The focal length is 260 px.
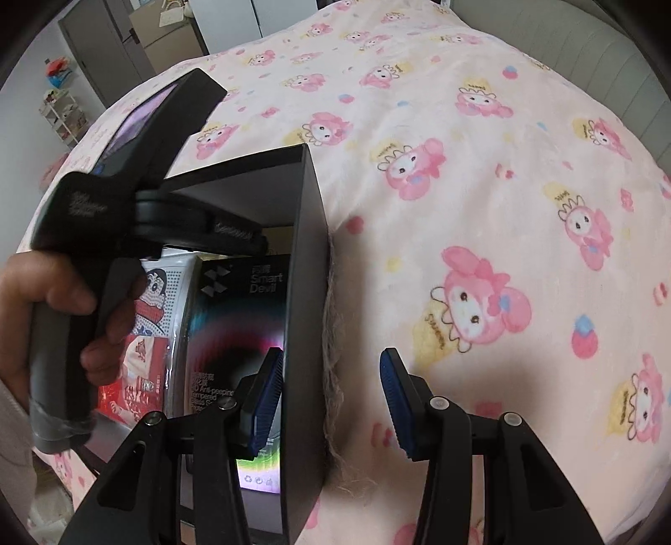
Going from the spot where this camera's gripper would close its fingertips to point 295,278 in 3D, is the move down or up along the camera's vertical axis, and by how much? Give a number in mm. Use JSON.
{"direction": "up", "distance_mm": 41}

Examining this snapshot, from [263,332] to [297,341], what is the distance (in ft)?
0.214

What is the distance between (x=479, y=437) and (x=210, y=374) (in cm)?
17.6

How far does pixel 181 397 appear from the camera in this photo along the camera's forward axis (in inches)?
6.54

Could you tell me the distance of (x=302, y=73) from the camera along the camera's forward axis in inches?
15.82

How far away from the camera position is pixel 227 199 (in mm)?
201

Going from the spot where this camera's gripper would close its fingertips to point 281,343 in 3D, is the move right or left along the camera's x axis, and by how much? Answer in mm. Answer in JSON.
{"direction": "left", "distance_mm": 36}

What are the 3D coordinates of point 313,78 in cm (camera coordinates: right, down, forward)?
(-3.5, -40.5, 38.0)

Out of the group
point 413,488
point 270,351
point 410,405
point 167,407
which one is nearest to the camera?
point 410,405

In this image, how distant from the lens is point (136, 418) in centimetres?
15.9

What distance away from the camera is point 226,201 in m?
0.202

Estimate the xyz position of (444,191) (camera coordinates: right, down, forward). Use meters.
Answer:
(0.101, -0.086, 0.206)

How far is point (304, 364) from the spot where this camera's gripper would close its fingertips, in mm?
16

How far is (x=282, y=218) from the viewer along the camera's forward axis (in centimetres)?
22.5

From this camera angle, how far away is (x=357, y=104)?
0.314m

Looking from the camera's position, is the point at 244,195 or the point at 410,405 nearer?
the point at 410,405

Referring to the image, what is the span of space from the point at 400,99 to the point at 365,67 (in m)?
0.158

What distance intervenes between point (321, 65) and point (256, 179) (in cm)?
46.0

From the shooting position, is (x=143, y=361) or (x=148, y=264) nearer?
(x=143, y=361)

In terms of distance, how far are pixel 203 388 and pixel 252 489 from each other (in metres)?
0.085

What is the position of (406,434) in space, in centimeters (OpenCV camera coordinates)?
(2.5, 4.9, 7.3)

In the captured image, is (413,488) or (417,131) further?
(417,131)

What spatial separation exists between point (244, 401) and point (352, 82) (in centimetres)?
48.3

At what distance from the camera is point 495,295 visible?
16.1 cm

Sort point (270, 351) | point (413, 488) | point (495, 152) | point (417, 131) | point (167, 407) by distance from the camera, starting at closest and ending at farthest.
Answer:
1. point (270, 351)
2. point (413, 488)
3. point (167, 407)
4. point (495, 152)
5. point (417, 131)

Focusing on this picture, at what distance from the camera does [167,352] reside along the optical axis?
0.181 m

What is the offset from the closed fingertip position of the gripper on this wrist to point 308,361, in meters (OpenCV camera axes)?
(-0.014, 0.004, 0.009)
